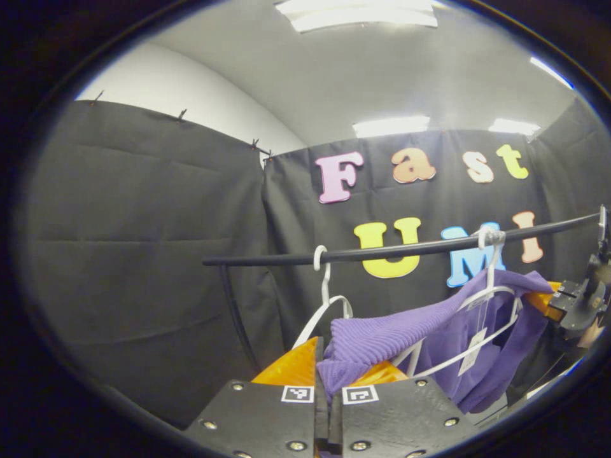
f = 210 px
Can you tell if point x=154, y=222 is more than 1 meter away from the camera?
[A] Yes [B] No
[B]
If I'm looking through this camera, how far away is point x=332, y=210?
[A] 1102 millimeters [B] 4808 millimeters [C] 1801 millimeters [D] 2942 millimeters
[A]
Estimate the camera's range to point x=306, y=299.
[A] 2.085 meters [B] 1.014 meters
[B]
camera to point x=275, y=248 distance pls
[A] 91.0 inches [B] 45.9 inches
[B]
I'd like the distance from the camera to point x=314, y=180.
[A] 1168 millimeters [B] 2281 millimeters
[A]
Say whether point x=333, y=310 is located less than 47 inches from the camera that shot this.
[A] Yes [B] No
[A]
